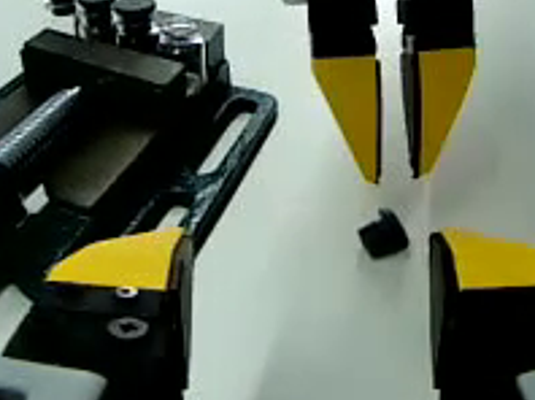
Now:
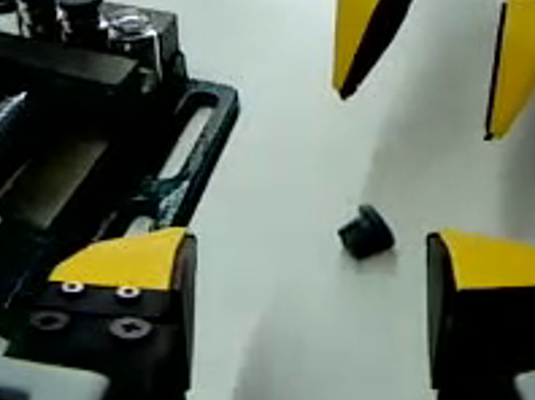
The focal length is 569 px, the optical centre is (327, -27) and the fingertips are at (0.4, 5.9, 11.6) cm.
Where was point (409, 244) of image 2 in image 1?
[418, 244]
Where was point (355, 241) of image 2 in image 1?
[372, 241]
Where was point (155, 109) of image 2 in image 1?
[198, 111]
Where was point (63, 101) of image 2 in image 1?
[113, 96]
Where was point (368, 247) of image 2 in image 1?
[385, 246]
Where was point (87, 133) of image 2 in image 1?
[133, 127]
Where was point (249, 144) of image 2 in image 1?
[283, 147]
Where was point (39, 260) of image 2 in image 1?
[77, 238]
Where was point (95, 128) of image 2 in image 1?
[141, 122]
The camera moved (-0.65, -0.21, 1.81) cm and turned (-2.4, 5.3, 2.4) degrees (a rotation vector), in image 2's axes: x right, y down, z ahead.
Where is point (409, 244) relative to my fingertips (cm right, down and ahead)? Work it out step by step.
Match in image 1: (418, 244)
Lens distortion: too large to triangulate
Depth ≈ 18.8 cm
Right of the camera ≈ 2.9 cm
Down from the camera ≈ 9.8 cm
From the fingertips = (right, down, depth) - fingertips = (2.9, 9.8, 18.8) - (0.4, 5.9, 11.6) = (2.5, 3.9, 7.2) cm
Between the fingers? no
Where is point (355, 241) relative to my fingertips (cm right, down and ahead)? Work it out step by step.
Match in image 1: (372, 241)
Lens distortion: large, but it has little effect on this depth
Without the rotation = (372, 241) rotated by (2.4, -5.3, -2.4) degrees = (329, 210)
Disparity in y = 210 - 241 = -31 px
Pixels from centre = 210 - (-27) = 237 px
Depth = (focal length * move down - pixels from centre * move ahead) / disparity = (569 * (-0.21) - 237 * 1.81) / (-31) = (-119.49 - 428.97) / (-31) = -548.46 / (-31) = 17.7 cm
Right of the camera ≈ 0.9 cm
Down from the camera ≈ 9.1 cm
From the fingertips = (right, down, depth) - fingertips = (0.9, 9.1, 17.7) - (0.4, 5.9, 11.6) = (0.5, 3.2, 6.1) cm
Between the fingers? no
